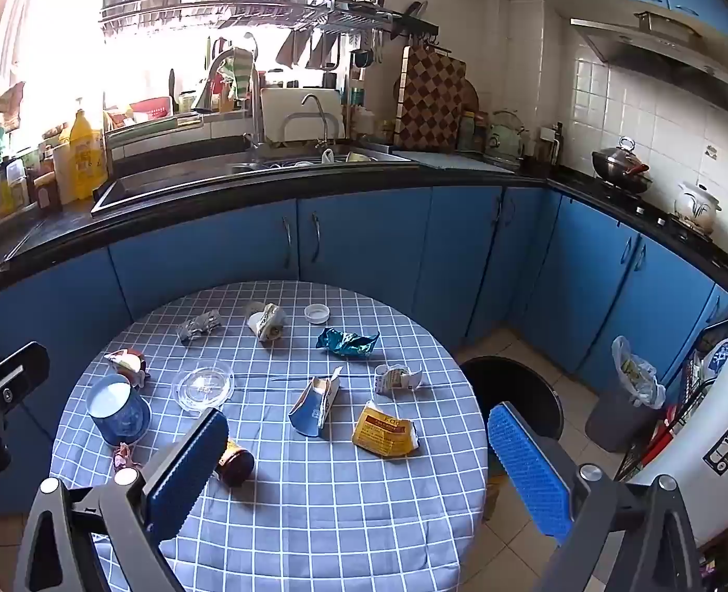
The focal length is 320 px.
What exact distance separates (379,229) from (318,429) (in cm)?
53.6

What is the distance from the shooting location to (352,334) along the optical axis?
1.433ft

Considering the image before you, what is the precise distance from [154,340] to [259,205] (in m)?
0.306

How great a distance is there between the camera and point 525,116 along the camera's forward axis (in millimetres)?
1328

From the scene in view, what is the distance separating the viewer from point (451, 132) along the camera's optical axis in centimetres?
120.7

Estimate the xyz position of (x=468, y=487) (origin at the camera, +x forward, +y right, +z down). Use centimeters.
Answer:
(28.2, 11.3, 20.1)

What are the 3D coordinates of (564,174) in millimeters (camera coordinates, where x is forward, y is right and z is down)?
(1427, 1101, -686)

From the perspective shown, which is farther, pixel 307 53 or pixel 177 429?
pixel 307 53

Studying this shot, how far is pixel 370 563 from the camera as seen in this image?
213mm

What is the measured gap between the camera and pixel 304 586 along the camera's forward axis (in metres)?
0.188

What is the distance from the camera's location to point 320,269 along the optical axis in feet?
2.347

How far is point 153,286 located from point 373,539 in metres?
0.538

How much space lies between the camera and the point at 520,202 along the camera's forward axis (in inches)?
41.74

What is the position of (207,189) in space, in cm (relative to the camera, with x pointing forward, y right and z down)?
(50.9, -28.1, -19.6)

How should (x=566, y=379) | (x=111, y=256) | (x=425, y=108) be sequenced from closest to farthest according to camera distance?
(x=111, y=256) < (x=425, y=108) < (x=566, y=379)

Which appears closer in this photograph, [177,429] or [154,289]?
[177,429]

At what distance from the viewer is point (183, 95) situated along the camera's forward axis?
754mm

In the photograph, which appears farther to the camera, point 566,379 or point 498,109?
point 498,109

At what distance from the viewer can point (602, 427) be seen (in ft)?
2.977

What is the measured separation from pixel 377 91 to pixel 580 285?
114.1 centimetres

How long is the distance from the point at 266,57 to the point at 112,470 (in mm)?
1137

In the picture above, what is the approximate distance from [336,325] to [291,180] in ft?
0.967

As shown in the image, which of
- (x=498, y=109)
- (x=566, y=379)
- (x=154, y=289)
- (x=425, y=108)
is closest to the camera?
(x=154, y=289)
